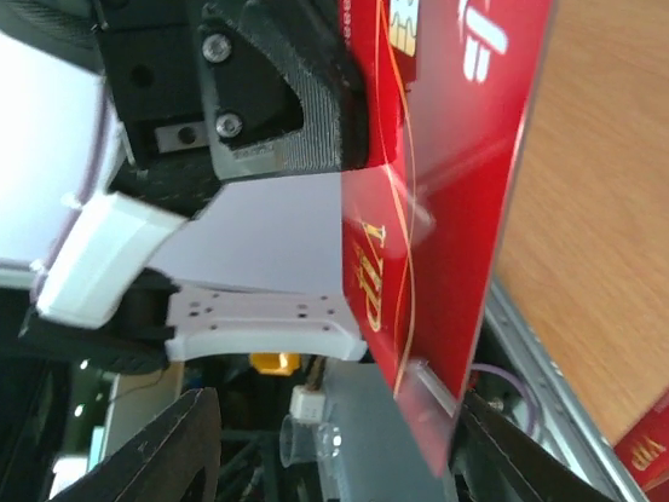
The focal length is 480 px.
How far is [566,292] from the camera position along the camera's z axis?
1.460 feet

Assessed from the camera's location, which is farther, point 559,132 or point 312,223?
point 312,223

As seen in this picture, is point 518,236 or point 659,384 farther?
point 518,236

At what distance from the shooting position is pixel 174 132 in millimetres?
157

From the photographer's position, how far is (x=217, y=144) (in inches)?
5.45

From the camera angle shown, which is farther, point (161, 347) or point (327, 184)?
point (327, 184)

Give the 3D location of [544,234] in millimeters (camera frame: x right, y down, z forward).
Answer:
(212, -17, 481)

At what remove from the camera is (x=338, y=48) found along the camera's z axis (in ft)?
0.28

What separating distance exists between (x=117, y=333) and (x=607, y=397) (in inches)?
16.57

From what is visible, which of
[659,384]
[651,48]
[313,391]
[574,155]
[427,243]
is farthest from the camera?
[313,391]

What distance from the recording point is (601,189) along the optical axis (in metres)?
0.42

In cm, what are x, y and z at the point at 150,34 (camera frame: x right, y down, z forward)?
(-5.3, -6.2, 13.4)

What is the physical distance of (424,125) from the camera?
63 mm

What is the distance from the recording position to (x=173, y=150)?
6.35 inches

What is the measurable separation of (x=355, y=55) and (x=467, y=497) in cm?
8.0

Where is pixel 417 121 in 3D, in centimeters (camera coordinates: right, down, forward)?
(1.1, -1.8, 6.5)

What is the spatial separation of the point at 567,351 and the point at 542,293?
0.208 ft

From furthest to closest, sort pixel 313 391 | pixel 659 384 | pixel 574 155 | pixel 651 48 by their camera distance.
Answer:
1. pixel 313 391
2. pixel 574 155
3. pixel 651 48
4. pixel 659 384

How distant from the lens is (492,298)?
1.780ft

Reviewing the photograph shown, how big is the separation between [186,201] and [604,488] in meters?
0.39

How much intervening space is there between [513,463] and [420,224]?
35 mm

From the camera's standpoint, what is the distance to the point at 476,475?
0.08 m

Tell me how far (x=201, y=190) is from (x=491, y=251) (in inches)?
9.52
